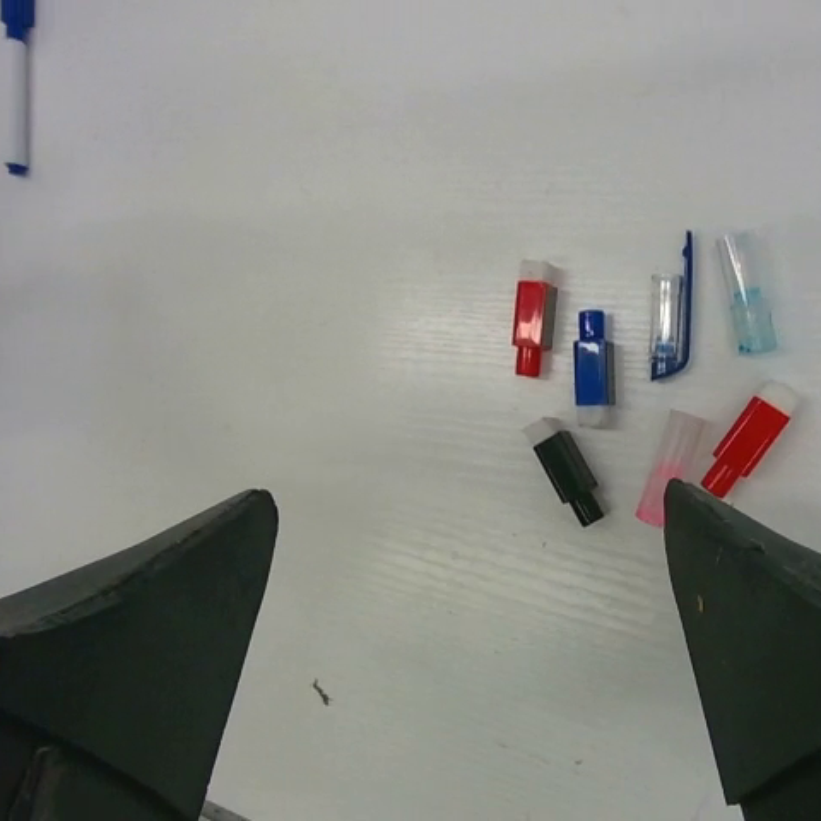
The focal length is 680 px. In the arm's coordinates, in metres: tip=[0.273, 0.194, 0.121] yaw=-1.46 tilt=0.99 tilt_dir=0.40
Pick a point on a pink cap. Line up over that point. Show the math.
Pink cap: at (683, 437)
Where the gripper would land: (580, 484)
Offset right in the image ≈ 0.033 m
Offset up in the image ≈ 0.015 m
Image right, in the arm's axes = (cos(yaw), sin(yaw)) = (cos(-1.46), sin(-1.46)) = (0.111, -0.994)
Image up, in the arm's axes = (-sin(yaw), cos(yaw)) = (0.994, 0.111)
Move = offset right × image right + offset up × image up = 0.033 × (0.111, -0.994) + 0.015 × (0.994, 0.111) = (0.019, -0.031) m
New position = tip + move = (0.273, 0.194) + (0.019, -0.031) = (0.292, 0.163) m
Distance to move = √(0.019² + (-0.031)²) = 0.036 m
Already lined up (within 0.02 m)? 0.036 ≥ 0.02, so no
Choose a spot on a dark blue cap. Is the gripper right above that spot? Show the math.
Dark blue cap: at (592, 320)
Where the gripper would land: (580, 484)
Offset right in the image ≈ 0.005 m
Offset up in the image ≈ 0.056 m
Image right, in the arm's axes = (cos(yaw), sin(yaw)) = (cos(-1.46), sin(-1.46)) = (0.111, -0.994)
Image up, in the arm's axes = (-sin(yaw), cos(yaw)) = (0.994, 0.111)
Move = offset right × image right + offset up × image up = 0.005 × (0.111, -0.994) + 0.056 × (0.994, 0.111) = (0.056, 0.001) m
New position = tip + move = (0.273, 0.194) + (0.056, 0.001) = (0.329, 0.195) m
Distance to move = √(0.056² + 0.001²) = 0.056 m
Lined up (within 0.02 m)? 0.056 ≥ 0.02, so no
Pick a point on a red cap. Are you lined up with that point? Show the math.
Red cap: at (770, 409)
Where the gripper would land: (580, 484)
Offset right in the image ≈ 0.061 m
Offset up in the image ≈ 0.023 m
Image right, in the arm's axes = (cos(yaw), sin(yaw)) = (cos(-1.46), sin(-1.46)) = (0.111, -0.994)
Image up, in the arm's axes = (-sin(yaw), cos(yaw)) = (0.994, 0.111)
Move = offset right × image right + offset up × image up = 0.061 × (0.111, -0.994) + 0.023 × (0.994, 0.111) = (0.030, -0.058) m
New position = tip + move = (0.273, 0.194) + (0.030, -0.058) = (0.303, 0.136) m
Distance to move = √(0.030² + (-0.058)²) = 0.065 m
Lined up (within 0.02 m)? 0.065 ≥ 0.02, so no
